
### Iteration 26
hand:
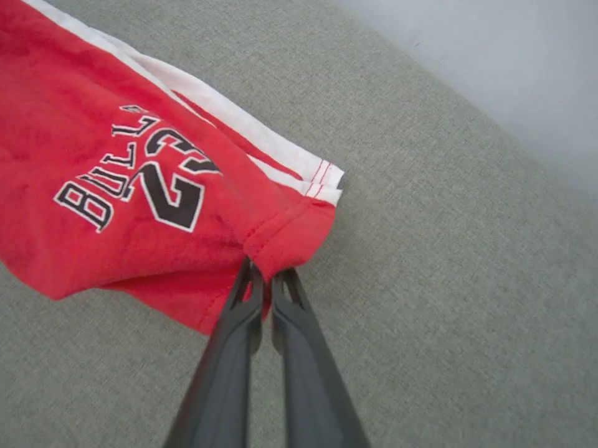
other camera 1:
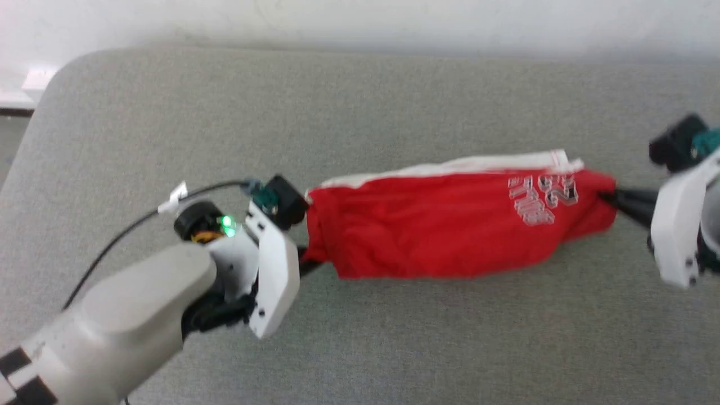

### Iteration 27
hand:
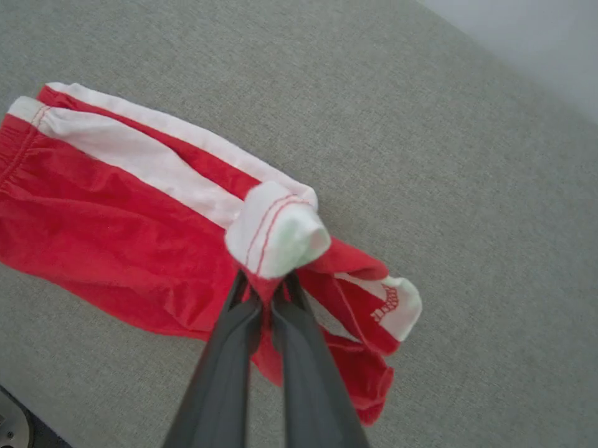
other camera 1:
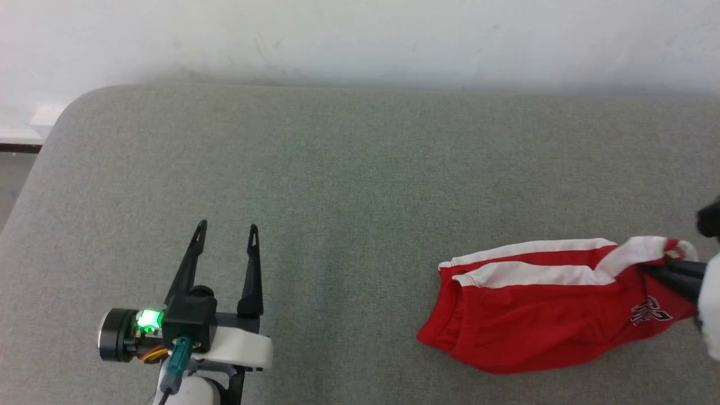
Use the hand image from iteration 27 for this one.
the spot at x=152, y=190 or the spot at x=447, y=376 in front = spot at x=152, y=190
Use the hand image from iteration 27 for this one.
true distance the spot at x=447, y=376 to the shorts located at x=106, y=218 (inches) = 10.2
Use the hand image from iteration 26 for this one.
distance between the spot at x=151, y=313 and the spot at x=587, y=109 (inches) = 17.3
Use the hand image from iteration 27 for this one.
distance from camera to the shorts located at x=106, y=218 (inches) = 7.4
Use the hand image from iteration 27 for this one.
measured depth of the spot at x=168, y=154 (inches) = 7.8
